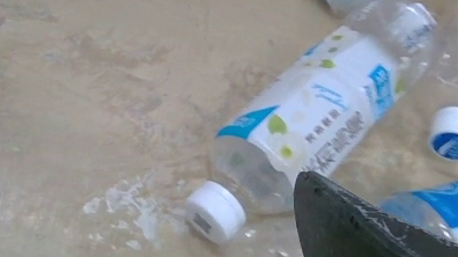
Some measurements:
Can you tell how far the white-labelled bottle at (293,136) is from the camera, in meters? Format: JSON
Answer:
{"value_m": 0.261}
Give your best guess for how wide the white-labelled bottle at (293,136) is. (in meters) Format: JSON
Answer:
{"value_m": 0.057}
